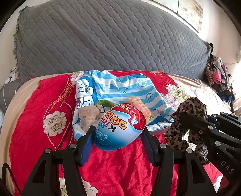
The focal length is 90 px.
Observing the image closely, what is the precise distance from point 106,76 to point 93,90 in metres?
0.077

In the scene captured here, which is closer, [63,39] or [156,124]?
[156,124]

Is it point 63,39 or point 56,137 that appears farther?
point 63,39

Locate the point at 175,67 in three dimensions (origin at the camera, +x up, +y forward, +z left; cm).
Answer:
(32.9, 70.5, -52.3)

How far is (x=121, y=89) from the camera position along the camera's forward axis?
0.361 metres

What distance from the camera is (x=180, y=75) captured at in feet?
2.547

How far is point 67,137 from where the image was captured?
22.2 cm

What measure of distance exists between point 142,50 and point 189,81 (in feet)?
1.634

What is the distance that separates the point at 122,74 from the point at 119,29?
0.984 ft

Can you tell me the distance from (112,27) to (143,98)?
0.456m

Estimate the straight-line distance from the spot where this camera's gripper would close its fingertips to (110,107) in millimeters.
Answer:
180

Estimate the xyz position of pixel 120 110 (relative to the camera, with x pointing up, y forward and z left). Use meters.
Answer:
(-0.008, 0.101, -0.001)

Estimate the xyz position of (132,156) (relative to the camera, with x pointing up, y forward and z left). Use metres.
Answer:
(-0.138, 0.215, -0.035)

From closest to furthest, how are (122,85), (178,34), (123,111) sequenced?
(123,111), (122,85), (178,34)

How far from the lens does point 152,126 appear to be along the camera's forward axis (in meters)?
0.240

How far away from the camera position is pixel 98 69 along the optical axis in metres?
0.556

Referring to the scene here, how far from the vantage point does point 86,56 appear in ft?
1.587

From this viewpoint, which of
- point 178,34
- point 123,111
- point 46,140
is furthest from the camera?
point 178,34

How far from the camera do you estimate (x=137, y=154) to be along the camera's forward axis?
0.717 ft

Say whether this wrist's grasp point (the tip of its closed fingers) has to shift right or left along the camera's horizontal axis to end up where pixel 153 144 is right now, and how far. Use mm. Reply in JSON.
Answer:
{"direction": "right", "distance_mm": 34}

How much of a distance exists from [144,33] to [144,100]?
474 mm

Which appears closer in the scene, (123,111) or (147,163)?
(123,111)

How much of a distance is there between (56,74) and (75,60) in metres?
0.151

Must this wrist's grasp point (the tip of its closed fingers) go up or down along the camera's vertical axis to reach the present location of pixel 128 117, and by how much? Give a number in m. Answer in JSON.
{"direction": "up", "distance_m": 0.020}

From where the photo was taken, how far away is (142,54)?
1.879ft

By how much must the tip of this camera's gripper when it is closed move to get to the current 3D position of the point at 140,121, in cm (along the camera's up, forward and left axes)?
(1.4, -2.7, -2.5)

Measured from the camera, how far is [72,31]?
1.177 feet
